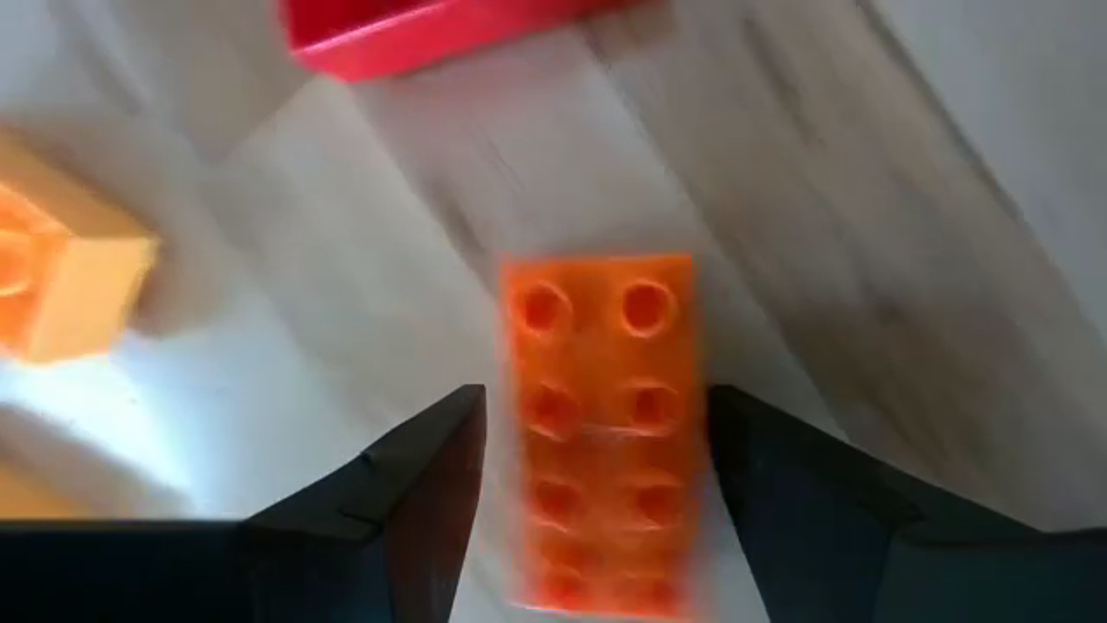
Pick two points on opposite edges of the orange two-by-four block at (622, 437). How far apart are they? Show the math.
Actual size ~ 3.1 cm
Edges: (522, 444), (701, 433)
Size in the image = sqrt((701 - 522)**2 + (444 - 433)**2) = 179 px
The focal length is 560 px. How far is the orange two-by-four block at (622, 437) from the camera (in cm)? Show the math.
Distance = focal length * actual size / size in the image = 560 * 3.1 / 179 = 9.7 cm
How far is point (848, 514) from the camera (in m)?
0.065
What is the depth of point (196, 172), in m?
0.122
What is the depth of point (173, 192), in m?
0.124
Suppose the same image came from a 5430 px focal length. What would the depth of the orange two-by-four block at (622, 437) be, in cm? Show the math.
Distance = focal length * actual size / size in the image = 5430 * 3.1 / 179 = 94.0 cm
